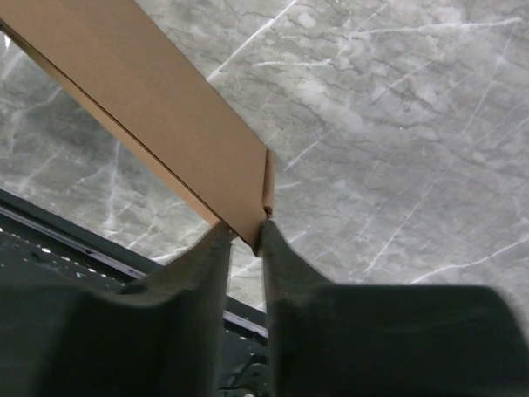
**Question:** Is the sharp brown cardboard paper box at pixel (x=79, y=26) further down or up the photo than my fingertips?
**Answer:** up

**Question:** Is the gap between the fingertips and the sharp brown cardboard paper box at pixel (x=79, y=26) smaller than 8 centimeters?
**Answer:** nope

